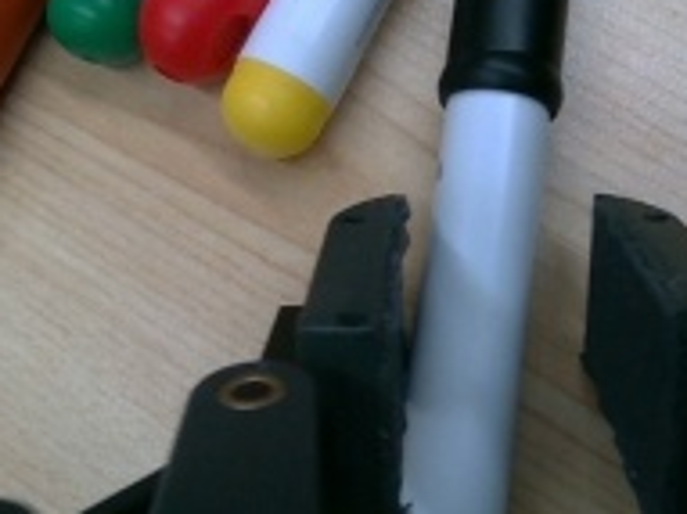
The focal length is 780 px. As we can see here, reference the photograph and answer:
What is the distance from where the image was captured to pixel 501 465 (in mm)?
101

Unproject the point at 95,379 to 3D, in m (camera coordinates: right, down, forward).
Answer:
(-0.035, 0.017, 0.117)

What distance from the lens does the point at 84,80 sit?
0.408ft

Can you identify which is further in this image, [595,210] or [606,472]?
[606,472]

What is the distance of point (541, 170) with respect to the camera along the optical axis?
0.324 feet

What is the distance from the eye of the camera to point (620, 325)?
78 mm

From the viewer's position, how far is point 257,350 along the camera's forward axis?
115mm

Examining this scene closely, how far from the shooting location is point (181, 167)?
0.120 metres

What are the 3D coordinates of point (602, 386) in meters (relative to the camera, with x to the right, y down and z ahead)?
(0.029, 0.014, 0.086)

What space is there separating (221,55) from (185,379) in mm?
46

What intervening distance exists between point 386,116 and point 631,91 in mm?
38

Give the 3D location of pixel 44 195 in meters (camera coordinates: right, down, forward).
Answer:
(-0.044, -0.009, 0.122)

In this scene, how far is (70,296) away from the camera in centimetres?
11.9

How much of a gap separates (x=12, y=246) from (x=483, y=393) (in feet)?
0.238

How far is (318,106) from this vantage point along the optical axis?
108 millimetres

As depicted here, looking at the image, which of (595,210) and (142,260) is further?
(142,260)

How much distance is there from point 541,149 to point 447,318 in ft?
0.081

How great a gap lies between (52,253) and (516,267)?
0.068m

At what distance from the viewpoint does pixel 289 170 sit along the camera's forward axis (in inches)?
4.66

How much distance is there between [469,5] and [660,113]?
3.4 cm
